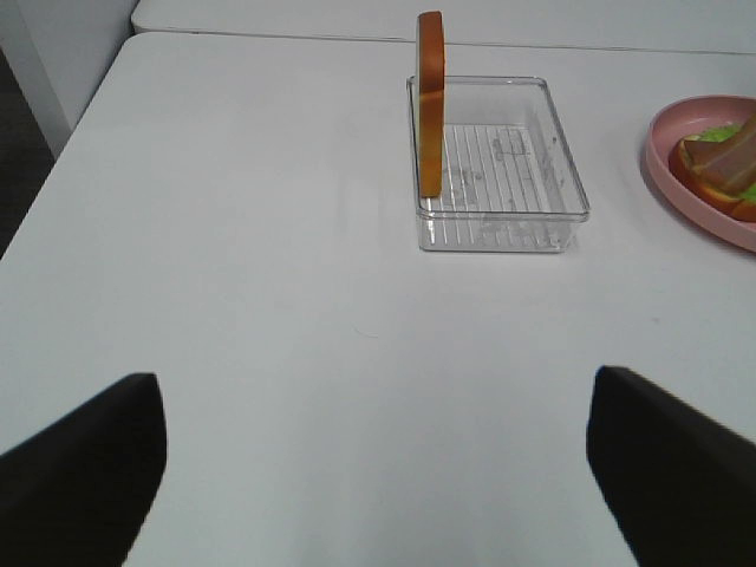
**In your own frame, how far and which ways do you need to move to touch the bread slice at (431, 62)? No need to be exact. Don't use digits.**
Right five centimetres, up five centimetres, forward thirty-six centimetres.

